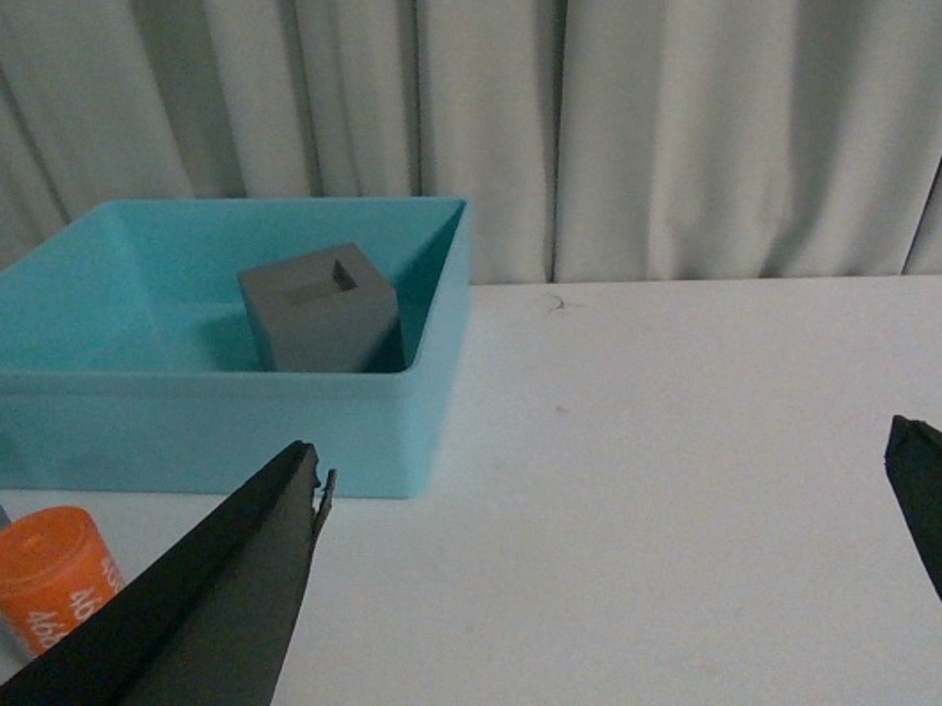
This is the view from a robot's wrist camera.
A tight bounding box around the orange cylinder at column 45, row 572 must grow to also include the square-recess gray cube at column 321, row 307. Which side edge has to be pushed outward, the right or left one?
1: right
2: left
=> 1
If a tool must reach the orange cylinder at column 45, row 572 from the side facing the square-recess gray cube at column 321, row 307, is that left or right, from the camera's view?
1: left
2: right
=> 2
